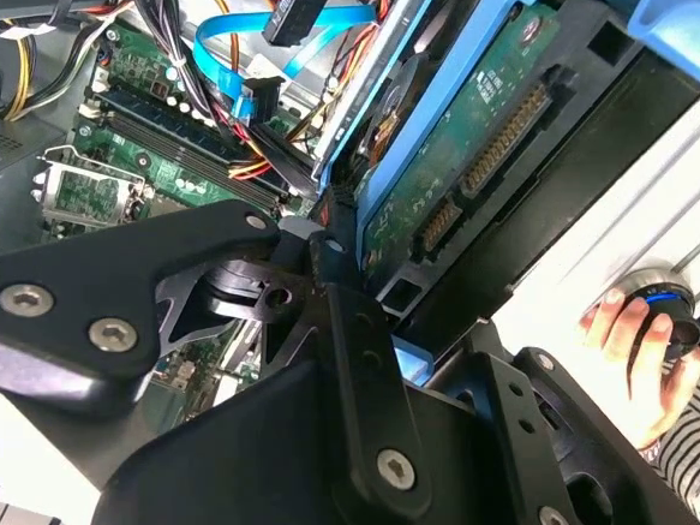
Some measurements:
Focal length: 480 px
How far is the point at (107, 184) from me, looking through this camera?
Around 0.357 m.
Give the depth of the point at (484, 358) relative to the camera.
That's 0.099 m.
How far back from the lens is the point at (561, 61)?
0.091 m.
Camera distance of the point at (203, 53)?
0.174 m, roughly.
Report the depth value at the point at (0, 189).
0.293 m, roughly.
